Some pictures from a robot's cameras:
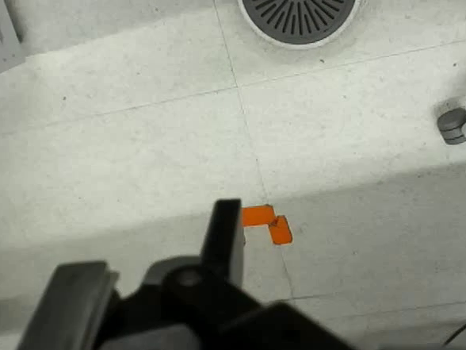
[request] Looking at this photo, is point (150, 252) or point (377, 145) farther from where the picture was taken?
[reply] Point (150, 252).
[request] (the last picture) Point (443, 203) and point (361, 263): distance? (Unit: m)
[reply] 0.24 m.
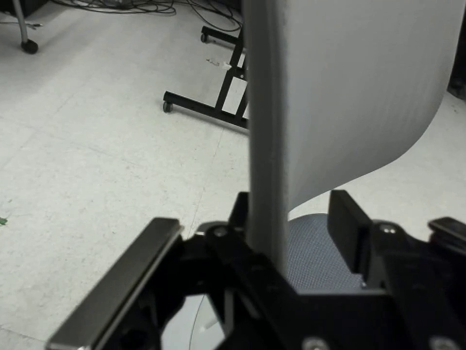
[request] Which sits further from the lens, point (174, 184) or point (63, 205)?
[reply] Point (174, 184).
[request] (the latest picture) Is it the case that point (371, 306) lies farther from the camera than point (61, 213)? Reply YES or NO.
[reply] NO.
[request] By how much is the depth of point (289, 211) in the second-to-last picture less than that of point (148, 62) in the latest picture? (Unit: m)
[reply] 0.37 m.
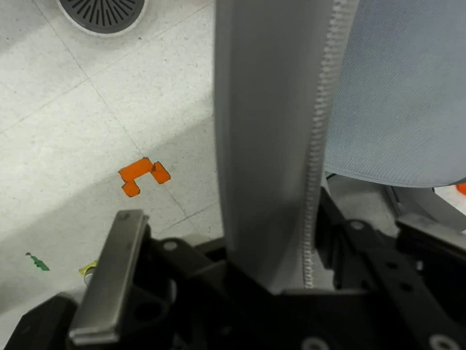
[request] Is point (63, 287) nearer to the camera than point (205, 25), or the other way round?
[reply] Point (205, 25).
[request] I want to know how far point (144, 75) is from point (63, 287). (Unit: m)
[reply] 0.82 m.
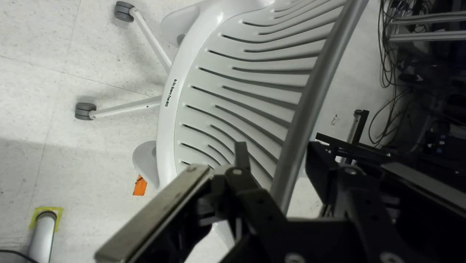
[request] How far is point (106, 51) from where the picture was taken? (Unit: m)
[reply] 0.95 m.
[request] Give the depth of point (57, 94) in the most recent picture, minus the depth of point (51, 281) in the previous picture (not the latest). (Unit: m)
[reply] -0.36 m.
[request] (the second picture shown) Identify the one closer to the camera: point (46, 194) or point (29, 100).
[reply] Point (46, 194).
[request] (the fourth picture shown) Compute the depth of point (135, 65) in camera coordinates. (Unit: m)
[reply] 1.01 m.
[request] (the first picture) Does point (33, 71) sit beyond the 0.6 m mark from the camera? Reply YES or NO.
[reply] YES.
